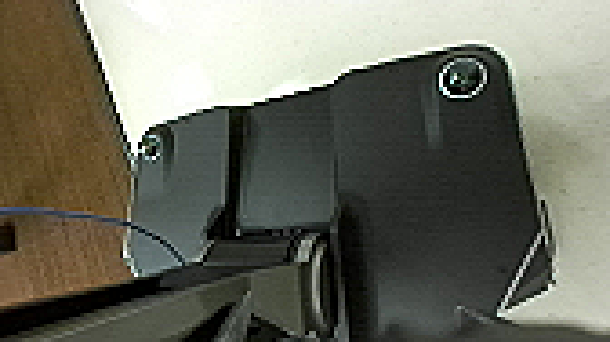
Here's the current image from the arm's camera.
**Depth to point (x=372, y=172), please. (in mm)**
430mm.

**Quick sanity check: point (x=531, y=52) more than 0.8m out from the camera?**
No.

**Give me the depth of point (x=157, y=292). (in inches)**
8.9in.

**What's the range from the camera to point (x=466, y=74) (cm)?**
40.3cm.

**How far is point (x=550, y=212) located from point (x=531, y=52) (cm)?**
28.8cm.

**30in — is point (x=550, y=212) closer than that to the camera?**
Yes.

